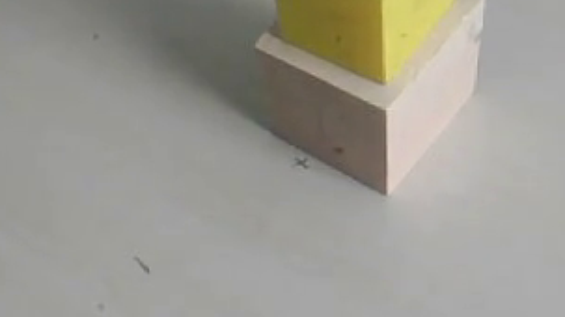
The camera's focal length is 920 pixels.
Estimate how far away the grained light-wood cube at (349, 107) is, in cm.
48.6
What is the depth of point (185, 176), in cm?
52.9
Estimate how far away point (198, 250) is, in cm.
50.3
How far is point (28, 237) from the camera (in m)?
0.532
